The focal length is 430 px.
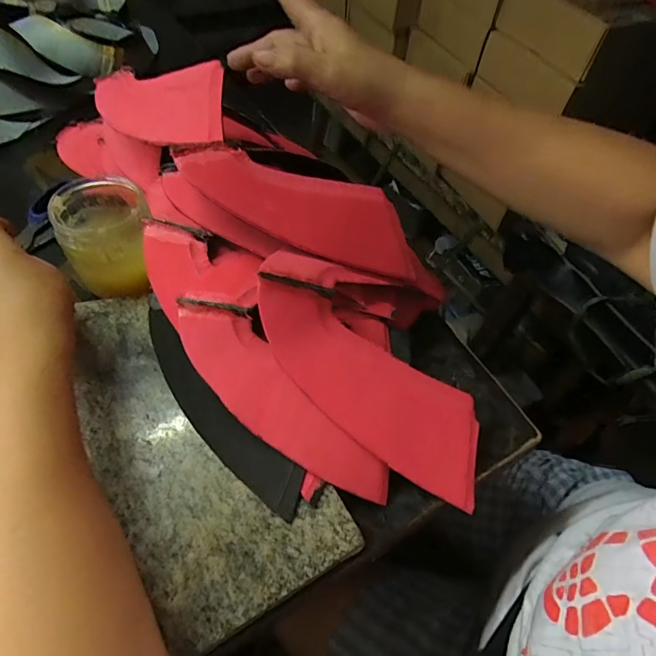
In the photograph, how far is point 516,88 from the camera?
73.8 centimetres

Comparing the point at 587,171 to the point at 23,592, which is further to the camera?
the point at 587,171

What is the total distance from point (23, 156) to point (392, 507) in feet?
1.851

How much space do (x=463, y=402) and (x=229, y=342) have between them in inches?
6.60

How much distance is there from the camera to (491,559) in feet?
1.509

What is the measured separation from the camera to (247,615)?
23.9 cm

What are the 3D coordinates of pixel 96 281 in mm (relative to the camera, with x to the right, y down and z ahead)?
(-190, -39, 356)

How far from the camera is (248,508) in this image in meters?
0.271

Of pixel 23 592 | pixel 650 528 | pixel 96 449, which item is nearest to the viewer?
pixel 23 592

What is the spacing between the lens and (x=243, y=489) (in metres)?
0.278

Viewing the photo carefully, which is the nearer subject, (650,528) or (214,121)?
(650,528)

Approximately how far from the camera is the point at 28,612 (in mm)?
163

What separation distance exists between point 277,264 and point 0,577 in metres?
0.201

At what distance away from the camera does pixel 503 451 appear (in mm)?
321

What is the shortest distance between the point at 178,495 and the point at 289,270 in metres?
0.160

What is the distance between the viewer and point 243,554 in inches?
10.10

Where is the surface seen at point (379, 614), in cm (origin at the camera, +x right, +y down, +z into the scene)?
(4.9, 27.4, 41.5)

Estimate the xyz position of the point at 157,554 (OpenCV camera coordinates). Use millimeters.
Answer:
(-100, 132, 254)

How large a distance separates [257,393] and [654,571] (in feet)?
0.757

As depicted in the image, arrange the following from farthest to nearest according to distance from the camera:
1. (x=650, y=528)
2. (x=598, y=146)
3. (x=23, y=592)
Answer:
(x=598, y=146) > (x=650, y=528) > (x=23, y=592)

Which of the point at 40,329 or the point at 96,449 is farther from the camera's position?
the point at 96,449

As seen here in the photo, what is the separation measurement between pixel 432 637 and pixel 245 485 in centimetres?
25.3

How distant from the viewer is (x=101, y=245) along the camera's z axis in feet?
1.090
